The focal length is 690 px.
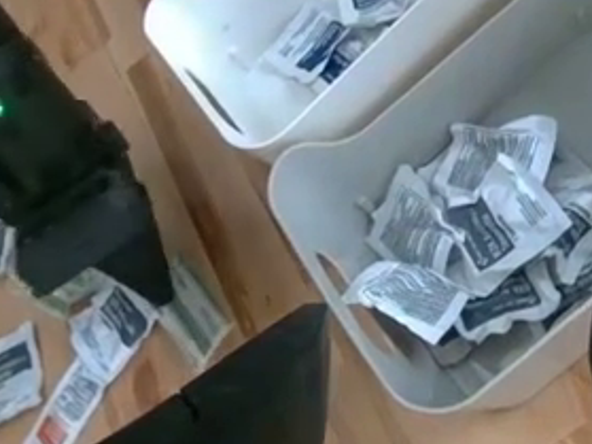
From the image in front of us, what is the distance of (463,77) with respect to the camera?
0.31m

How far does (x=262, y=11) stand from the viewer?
41.7 cm

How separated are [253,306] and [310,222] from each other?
0.09 metres

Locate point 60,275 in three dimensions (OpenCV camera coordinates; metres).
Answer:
(-0.108, 0.025, 0.344)

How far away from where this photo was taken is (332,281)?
0.906ft

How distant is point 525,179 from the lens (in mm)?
295

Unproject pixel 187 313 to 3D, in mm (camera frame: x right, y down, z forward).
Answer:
(-59, 52, 405)

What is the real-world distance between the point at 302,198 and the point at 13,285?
0.26 m

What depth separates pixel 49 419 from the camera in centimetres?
42.7

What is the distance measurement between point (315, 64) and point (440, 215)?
0.14 metres

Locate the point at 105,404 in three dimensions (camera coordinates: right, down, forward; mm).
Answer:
(-106, 103, 412)

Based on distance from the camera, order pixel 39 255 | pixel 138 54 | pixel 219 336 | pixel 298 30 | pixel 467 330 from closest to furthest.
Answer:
1. pixel 467 330
2. pixel 39 255
3. pixel 219 336
4. pixel 298 30
5. pixel 138 54

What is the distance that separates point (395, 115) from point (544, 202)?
0.257 ft

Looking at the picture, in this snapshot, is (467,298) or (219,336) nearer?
(467,298)

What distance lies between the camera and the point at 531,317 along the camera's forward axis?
0.927 feet

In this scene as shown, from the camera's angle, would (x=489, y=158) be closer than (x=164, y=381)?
Yes

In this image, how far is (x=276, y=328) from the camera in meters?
0.10

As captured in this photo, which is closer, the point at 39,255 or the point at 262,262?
the point at 39,255

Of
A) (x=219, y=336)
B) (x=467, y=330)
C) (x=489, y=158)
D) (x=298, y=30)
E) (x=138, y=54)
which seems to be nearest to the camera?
(x=467, y=330)

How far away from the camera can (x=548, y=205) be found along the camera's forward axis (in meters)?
0.28

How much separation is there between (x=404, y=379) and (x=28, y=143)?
20.9 cm

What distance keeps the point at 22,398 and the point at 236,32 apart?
0.832 ft

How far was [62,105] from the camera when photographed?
14.01 inches
